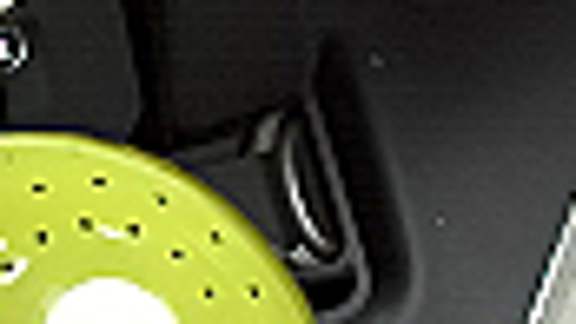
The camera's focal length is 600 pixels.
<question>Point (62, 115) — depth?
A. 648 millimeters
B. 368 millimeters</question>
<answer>A</answer>
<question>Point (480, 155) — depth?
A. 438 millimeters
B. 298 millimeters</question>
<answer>A</answer>
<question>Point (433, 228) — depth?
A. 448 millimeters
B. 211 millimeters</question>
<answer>A</answer>
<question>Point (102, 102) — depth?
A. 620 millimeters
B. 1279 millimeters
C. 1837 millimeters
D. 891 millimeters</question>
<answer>A</answer>
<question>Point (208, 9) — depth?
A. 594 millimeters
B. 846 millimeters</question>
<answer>A</answer>
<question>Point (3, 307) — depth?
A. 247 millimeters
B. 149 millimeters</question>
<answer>B</answer>
